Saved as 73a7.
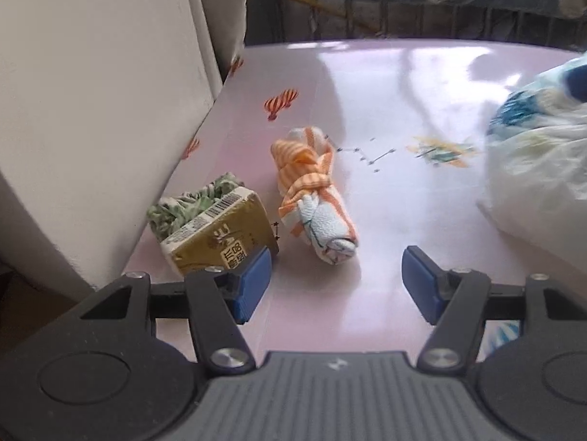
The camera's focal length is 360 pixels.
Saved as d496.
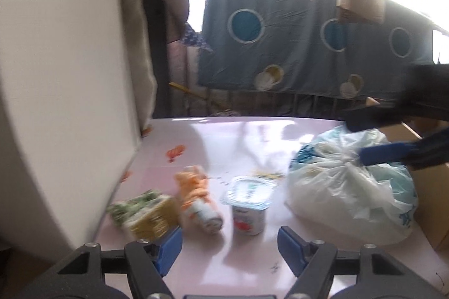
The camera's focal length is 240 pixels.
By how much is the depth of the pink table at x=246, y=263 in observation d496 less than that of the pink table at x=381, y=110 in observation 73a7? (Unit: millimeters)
116 mm.
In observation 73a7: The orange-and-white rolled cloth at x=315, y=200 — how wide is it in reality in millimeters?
46 mm.
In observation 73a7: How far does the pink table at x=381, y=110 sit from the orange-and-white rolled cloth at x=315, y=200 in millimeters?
177 mm.
